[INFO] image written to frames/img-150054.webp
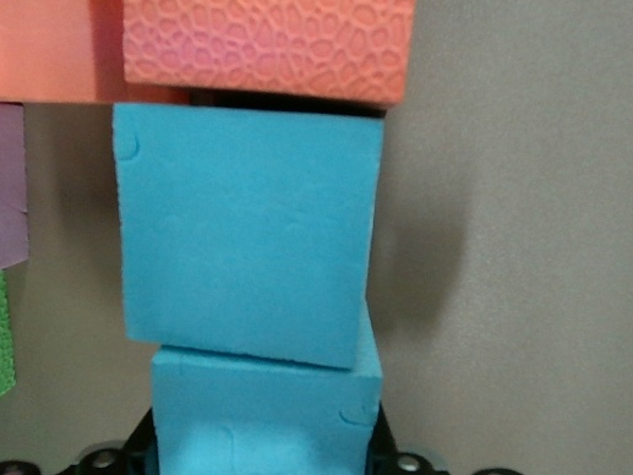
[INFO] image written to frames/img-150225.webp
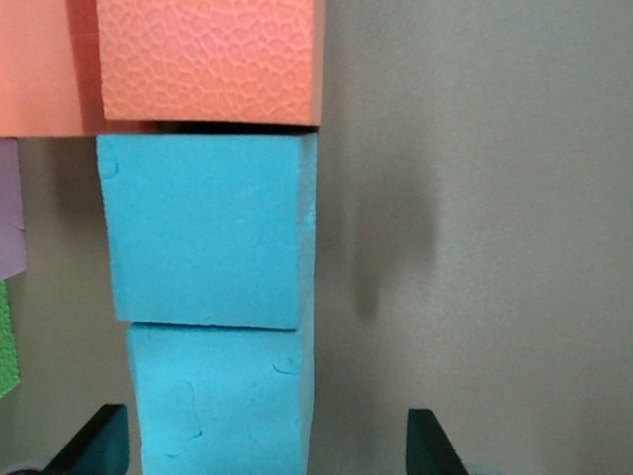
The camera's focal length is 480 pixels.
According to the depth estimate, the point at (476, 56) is 18cm from the camera.
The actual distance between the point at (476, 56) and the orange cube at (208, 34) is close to 10cm.
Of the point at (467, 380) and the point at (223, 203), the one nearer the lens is the point at (223, 203).
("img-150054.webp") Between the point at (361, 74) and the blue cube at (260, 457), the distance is 10cm.
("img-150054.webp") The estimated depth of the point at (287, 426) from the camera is 12cm.
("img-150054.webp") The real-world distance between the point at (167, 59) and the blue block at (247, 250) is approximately 4cm.
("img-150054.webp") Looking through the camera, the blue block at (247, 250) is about 11cm away.
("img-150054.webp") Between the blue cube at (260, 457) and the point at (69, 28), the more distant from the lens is the blue cube at (260, 457).
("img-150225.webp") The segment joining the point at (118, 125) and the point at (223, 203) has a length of 4cm.
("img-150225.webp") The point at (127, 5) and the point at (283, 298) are 9cm apart.
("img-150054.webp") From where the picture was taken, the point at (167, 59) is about 10cm away.
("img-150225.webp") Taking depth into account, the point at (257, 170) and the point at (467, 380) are 14cm apart.
